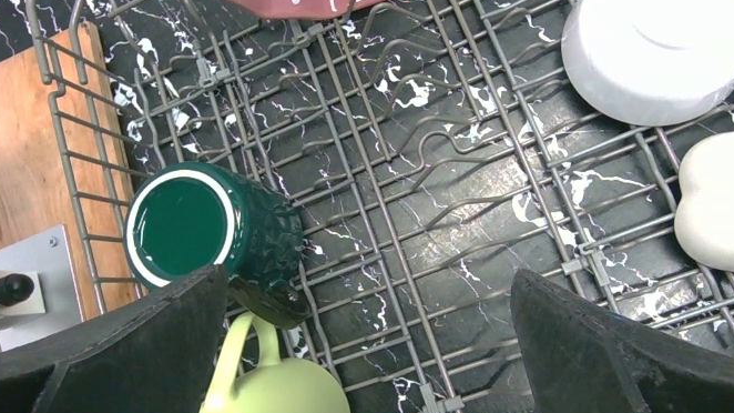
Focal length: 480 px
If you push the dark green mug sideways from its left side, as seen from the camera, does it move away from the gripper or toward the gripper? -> toward the gripper
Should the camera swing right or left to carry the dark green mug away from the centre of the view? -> right
